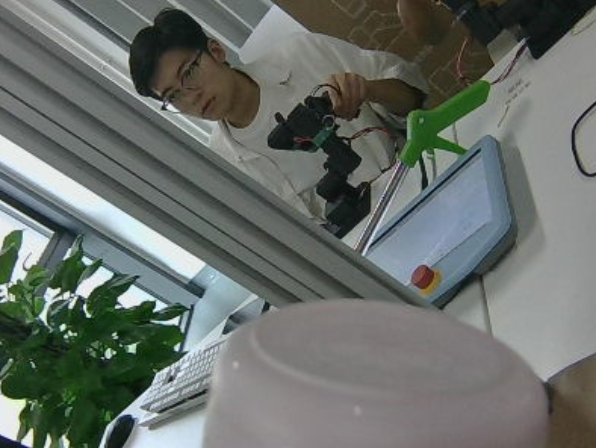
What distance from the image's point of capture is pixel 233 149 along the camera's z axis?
5.387 feet

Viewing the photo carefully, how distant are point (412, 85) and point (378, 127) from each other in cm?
17.5

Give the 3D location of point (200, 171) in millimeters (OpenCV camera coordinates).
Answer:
(-61, -33, 442)

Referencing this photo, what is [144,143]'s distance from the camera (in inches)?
16.88

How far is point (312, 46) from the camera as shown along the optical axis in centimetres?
151.6

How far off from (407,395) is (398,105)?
1.34m

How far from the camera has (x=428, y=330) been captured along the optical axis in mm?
132

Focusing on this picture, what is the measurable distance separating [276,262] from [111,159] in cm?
12.5

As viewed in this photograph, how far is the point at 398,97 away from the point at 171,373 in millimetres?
754

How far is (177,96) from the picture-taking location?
1.52 m

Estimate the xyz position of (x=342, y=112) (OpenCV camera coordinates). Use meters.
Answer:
(0.077, -0.193, 1.221)

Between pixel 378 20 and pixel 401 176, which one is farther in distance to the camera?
pixel 378 20

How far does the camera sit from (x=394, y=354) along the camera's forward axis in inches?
4.74

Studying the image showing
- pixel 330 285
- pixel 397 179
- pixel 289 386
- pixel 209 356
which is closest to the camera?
pixel 289 386

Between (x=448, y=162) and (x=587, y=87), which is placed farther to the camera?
(x=448, y=162)

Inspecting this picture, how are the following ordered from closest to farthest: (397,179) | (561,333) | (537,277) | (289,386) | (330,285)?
(289,386) < (330,285) < (561,333) < (537,277) < (397,179)

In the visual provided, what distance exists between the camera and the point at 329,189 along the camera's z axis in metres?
1.25

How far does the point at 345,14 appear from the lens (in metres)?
2.46

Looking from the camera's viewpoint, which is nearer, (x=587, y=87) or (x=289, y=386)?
(x=289, y=386)

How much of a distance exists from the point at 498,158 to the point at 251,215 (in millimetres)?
543

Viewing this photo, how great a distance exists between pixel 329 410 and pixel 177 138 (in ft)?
1.16

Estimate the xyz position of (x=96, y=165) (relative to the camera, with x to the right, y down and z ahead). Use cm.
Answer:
(-12.4, -3.6, 43.4)

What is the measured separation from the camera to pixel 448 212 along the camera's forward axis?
3.064ft
